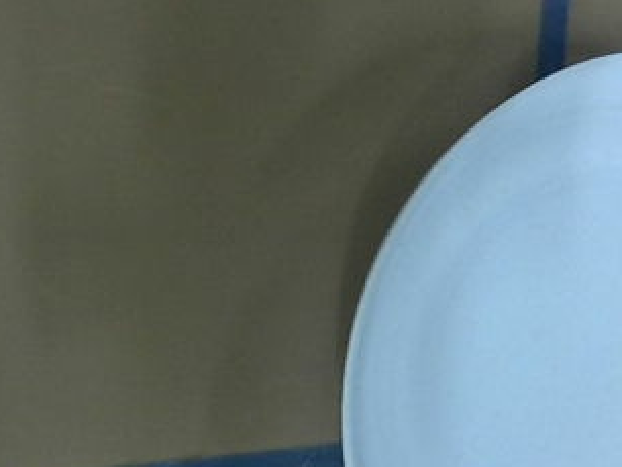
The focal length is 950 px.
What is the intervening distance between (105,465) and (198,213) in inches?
2.95

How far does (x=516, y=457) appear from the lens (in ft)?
1.013

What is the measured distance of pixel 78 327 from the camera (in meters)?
0.251

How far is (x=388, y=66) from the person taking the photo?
27.3 cm

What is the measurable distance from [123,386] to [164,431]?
0.018 meters

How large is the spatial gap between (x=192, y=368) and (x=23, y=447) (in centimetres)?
5.0

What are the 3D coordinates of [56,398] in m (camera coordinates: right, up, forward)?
(-0.069, -0.044, 0.252)

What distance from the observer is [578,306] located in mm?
307

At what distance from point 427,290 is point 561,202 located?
0.174 feet

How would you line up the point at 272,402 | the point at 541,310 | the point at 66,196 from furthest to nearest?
the point at 541,310 > the point at 272,402 > the point at 66,196

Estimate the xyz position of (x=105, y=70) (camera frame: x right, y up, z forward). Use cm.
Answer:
(-5.3, 4.2, 24.2)

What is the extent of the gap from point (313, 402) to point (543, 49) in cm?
12.8

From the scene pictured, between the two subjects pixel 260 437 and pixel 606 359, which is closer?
pixel 260 437

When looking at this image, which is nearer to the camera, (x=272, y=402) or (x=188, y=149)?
(x=188, y=149)

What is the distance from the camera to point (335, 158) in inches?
10.67

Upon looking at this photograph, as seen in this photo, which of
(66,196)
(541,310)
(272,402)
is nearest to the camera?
(66,196)

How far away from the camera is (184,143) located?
25.4 centimetres

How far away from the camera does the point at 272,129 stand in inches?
10.33

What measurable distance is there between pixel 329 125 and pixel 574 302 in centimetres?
10.2

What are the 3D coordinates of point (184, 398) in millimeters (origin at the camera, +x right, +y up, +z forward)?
(-36, -47, 266)

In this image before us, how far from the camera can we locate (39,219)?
0.243m

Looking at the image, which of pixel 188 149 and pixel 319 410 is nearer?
pixel 188 149

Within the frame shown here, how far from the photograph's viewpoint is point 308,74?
264 millimetres
